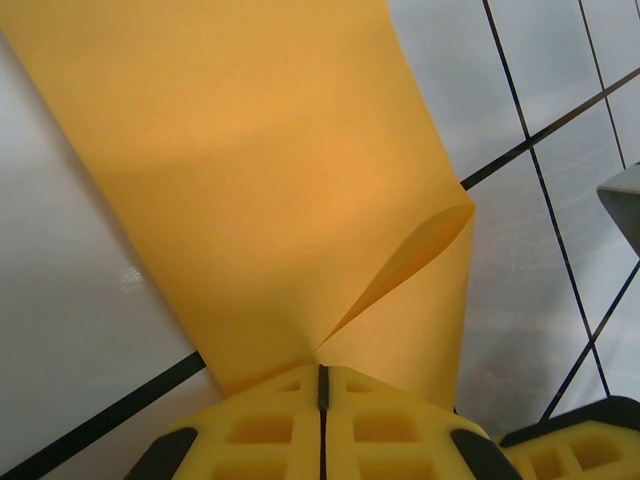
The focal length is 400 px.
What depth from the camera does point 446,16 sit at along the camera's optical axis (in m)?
0.14

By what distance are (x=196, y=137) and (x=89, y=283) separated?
1.42 inches

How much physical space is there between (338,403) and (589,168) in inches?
7.93

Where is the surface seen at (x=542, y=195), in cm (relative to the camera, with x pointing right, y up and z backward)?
(9.8, 2.0, -17.2)

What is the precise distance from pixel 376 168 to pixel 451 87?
0.174 feet

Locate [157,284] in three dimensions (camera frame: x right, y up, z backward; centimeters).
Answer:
(-3.2, -0.8, -7.9)

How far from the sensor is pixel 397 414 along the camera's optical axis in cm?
7.1

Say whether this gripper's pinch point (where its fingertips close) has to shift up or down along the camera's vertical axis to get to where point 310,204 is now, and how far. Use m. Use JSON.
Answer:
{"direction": "up", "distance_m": 0.044}

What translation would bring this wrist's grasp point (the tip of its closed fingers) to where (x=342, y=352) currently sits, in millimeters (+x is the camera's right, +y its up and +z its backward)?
(5, 6, -8)

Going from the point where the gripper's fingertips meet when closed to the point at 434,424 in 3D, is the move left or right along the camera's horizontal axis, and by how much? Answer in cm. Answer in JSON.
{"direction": "right", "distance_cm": 1.8}

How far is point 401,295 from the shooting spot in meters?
0.11

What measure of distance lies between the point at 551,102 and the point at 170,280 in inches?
7.48

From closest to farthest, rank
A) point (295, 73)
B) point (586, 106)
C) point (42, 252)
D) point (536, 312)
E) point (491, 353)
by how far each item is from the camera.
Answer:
point (42, 252)
point (295, 73)
point (491, 353)
point (536, 312)
point (586, 106)

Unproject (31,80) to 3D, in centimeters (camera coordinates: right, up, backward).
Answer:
(-5.1, 2.9, -6.9)

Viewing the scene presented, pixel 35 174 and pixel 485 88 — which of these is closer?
pixel 35 174

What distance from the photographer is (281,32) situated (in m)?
0.10

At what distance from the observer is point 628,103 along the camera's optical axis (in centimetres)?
24.6

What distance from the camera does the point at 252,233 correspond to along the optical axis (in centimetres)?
9.0

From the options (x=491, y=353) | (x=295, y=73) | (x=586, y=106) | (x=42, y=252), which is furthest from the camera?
(x=586, y=106)

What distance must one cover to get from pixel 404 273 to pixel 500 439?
59 mm

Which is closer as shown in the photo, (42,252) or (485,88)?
(42,252)

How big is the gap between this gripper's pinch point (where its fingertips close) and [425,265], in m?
0.05

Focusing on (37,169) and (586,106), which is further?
(586,106)

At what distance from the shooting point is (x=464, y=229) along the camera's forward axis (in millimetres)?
134

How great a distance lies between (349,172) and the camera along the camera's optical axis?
4.23 inches

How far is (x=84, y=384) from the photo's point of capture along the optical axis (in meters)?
0.07
